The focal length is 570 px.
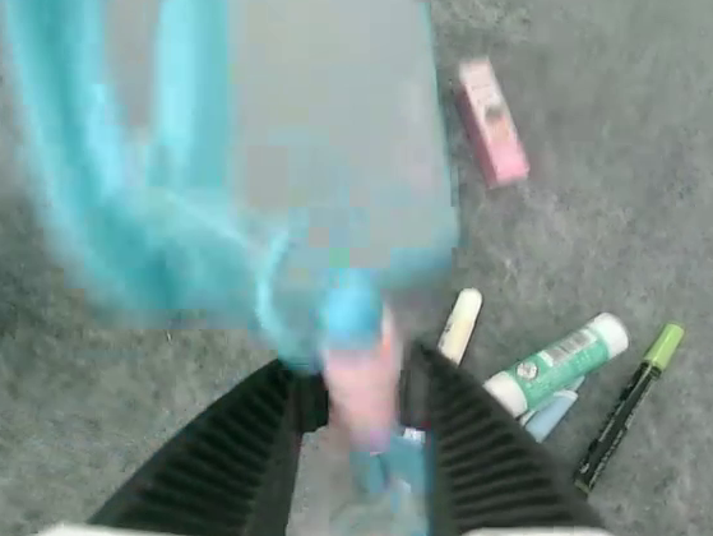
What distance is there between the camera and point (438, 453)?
0.099 metres

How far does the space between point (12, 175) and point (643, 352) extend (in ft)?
0.992

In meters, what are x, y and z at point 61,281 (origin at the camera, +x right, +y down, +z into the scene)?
(-0.123, 0.006, 0.248)

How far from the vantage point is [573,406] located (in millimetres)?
275

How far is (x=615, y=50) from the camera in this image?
30.5cm

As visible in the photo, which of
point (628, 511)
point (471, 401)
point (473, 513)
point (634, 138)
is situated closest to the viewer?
point (473, 513)

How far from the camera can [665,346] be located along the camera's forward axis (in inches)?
11.06

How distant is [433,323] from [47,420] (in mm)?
168

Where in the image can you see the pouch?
(319, 115)

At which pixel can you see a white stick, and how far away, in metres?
(458, 326), 0.263 metres

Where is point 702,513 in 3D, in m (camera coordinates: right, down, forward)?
(0.171, 0.121, 0.277)

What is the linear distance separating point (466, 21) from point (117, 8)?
6.51 inches

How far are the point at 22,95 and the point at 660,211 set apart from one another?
308 mm

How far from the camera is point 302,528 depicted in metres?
0.251

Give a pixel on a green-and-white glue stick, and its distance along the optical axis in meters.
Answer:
(561, 365), 0.259 meters

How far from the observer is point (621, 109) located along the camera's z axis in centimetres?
30.1

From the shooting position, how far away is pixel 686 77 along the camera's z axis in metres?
0.310

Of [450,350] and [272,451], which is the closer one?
[272,451]

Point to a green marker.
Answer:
(624,402)

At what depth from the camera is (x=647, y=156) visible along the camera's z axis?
11.79 inches

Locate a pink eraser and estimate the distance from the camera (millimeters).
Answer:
(490, 120), 273 millimeters

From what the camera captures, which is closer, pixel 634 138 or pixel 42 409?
pixel 42 409
